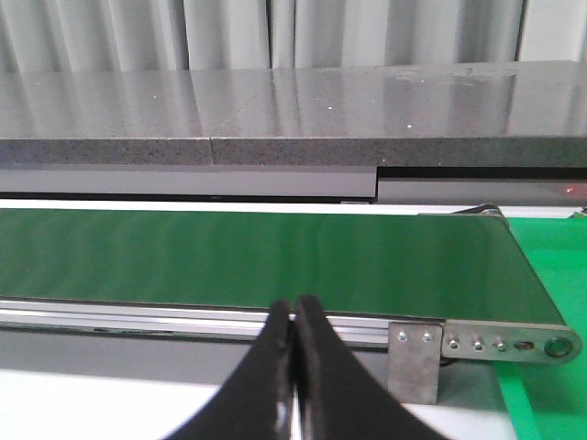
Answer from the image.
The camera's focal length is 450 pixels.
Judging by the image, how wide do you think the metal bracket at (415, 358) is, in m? 0.033 m
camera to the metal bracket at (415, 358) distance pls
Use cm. 29.8 cm
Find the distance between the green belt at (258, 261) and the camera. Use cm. 36.2 cm
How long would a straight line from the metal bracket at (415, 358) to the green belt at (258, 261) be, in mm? 139 mm
